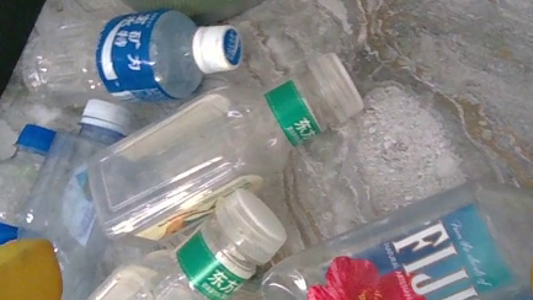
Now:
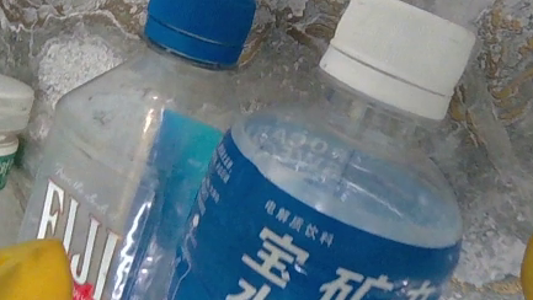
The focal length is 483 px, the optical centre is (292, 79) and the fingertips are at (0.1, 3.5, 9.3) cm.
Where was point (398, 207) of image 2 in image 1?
out of view
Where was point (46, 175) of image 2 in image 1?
[438, 217]
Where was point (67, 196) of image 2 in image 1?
[448, 241]
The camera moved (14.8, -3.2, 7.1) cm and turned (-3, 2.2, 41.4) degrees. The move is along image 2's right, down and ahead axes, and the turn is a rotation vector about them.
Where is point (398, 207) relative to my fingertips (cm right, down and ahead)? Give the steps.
In image 1: out of view, so can't triangulate
Depth by eye ≈ 9.3 cm
Right of the camera = (x - centre x) * depth / focal length = (398 - 292) * 9.3 / 483 = 2.0 cm
Down from the camera = (y - centre y) * depth / focal length = (207 - 79) * 9.3 / 483 = 2.5 cm
Offset = (right, down, depth) - fingertips = (2.0, 2.5, 9.3) - (0.1, 3.5, 9.3) = (1.9, -1.0, 0.0) cm
Between the fingers? yes
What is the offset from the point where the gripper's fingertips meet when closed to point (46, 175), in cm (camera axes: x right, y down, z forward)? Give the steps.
In image 1: (438, 217)
Lens distortion: small
Without the rotation = (438, 217) rotated by (3, -2.2, -41.4) degrees = (463, 69)
Disparity in x = 463 - 46 = 417 px
Pixels from centre = 463 - 292 = 171 px
Depth = (focal length * move right - pixels from centre * move ahead) / disparity = (483 * 14.8 - 171 * 7.1) / 417 = (7148.4 - 1214.1) / 417 = 5934.3 / 417 = 14.2 cm
Right of the camera = (x - centre x) * depth / focal length = (46 - 292) * 14.2 / 483 = -7.2 cm
Down from the camera = (y - centre y) * depth / focal length = (175 - 79) * 14.2 / 483 = 2.8 cm
Offset = (right, down, depth) - fingertips = (-7.2, 2.8, 14.2) - (0.1, 3.5, 9.3) = (-7.3, -0.7, 4.9) cm
Between the fingers? no
